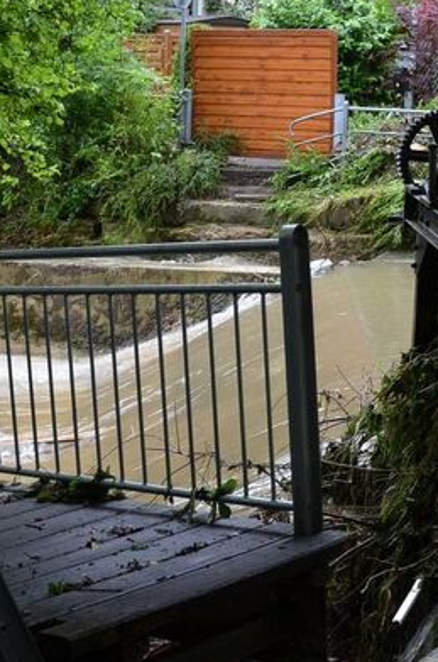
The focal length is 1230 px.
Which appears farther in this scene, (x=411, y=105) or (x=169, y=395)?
(x=411, y=105)

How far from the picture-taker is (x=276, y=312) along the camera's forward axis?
16346mm

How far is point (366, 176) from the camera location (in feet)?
68.2

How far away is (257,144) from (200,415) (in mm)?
12922

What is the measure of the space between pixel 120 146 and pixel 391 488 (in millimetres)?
16144

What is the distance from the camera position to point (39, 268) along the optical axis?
19.5 m

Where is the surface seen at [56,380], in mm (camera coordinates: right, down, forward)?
(-1971, 587, 15082)

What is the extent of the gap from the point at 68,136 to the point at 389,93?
689cm

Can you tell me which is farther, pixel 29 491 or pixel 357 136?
pixel 357 136

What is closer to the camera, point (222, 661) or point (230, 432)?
point (222, 661)

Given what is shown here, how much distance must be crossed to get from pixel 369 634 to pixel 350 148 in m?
16.1

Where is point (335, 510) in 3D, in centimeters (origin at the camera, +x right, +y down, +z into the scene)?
(68, 103, 724)

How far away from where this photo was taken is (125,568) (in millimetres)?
4769

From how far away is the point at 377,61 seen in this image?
2545 cm

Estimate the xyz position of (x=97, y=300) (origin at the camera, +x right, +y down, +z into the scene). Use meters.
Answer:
(-1.76, -0.45, 17.84)

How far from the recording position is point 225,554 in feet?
15.8

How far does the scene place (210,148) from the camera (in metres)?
23.8

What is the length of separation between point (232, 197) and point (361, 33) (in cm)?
586

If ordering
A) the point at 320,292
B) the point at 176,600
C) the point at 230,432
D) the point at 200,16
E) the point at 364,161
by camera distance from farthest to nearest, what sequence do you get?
the point at 200,16
the point at 364,161
the point at 320,292
the point at 230,432
the point at 176,600

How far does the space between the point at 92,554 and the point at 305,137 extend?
61.9 feet

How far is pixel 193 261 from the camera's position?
1976 centimetres

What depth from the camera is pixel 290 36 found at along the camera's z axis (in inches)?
941

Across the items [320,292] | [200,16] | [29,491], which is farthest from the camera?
[200,16]
